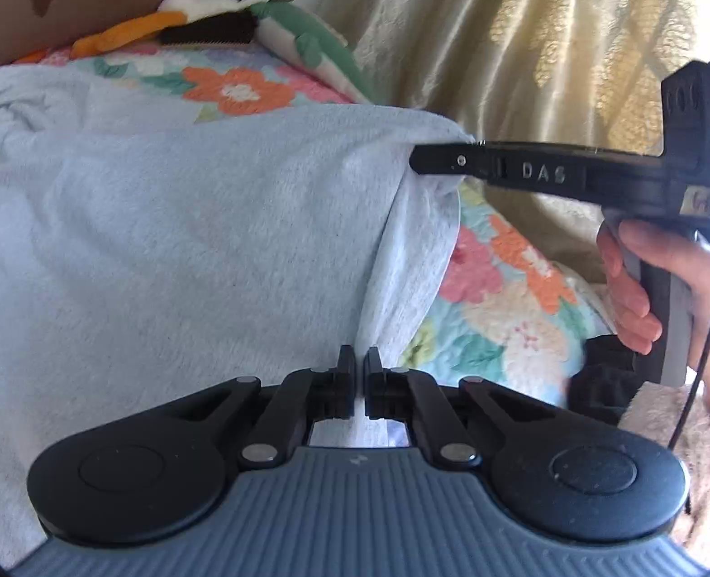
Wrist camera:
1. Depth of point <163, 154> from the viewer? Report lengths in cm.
Its depth is about 18.8cm.
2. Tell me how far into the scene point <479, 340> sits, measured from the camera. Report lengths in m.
Depth: 0.303m.
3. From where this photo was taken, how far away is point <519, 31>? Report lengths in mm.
495mm, roughly.
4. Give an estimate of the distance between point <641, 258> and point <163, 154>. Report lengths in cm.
Just about 28.5cm.
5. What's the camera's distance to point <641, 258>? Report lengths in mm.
I'd say 115mm.
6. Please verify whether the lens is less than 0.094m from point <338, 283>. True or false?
False
